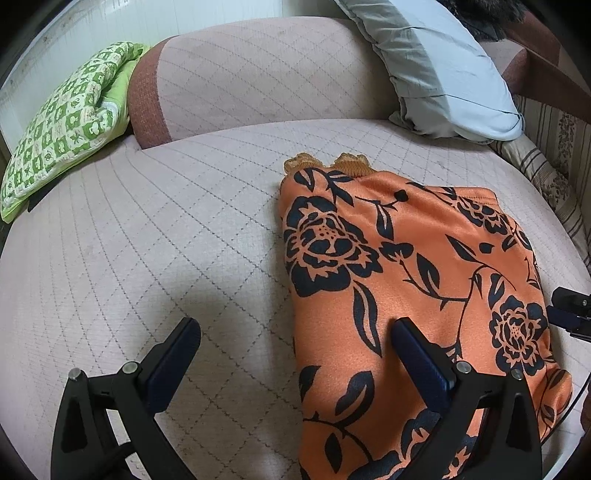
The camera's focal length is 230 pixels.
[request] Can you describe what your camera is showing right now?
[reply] My camera shows black gripper fingers over a pale quilted sofa, with an orange cloth patterned with dark flowers in front and cushions at the back.
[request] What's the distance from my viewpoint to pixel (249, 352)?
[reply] Approximately 5.6 inches.
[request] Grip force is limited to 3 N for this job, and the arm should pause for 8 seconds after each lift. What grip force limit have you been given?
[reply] 3 N
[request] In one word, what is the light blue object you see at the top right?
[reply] Pillow
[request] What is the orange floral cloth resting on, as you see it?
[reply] It is resting on the pale quilted sofa.
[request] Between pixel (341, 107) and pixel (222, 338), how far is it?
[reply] Approximately 16.2 inches.
